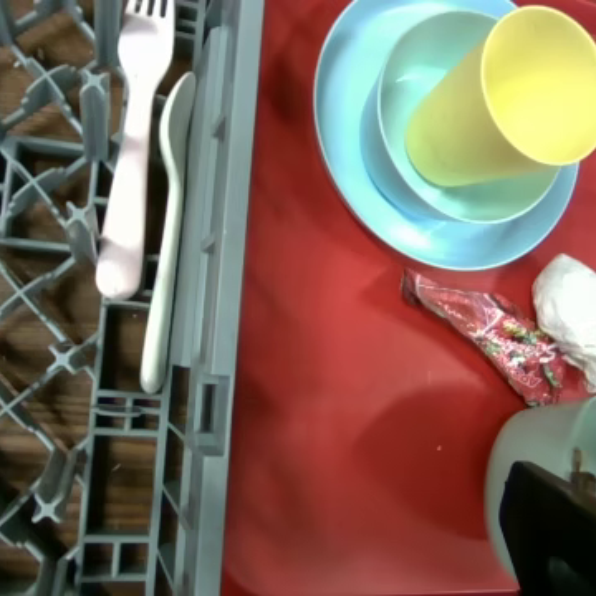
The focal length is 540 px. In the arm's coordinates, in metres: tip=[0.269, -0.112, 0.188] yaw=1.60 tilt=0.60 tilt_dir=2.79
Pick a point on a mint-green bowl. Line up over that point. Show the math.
Mint-green bowl: pixel (394, 75)
Going straight down, the gripper lands at: (153, 399)
Error right in the image ≈ 0.128 m
Error up in the image ≈ 0.181 m
Image right, in the arm's axes = (cos(yaw), sin(yaw)) = (cos(1.60), sin(1.60)) = (-0.029, 1.000)
Image up, in the arm's axes = (-sin(yaw), cos(yaw)) = (-1.000, -0.029)
Move = error right × image right + error up × image up = 0.128 × (-0.029, 1.000) + 0.181 × (-1.000, -0.029) = (-0.185, 0.123) m
New position = tip + move = (0.269, -0.112) + (-0.185, 0.123) = (0.084, 0.011) m
Length of the move = √((-0.185)² + 0.123²) = 0.222 m
Lined up already (within 0.02 m)? 0.222 ≥ 0.02, so no
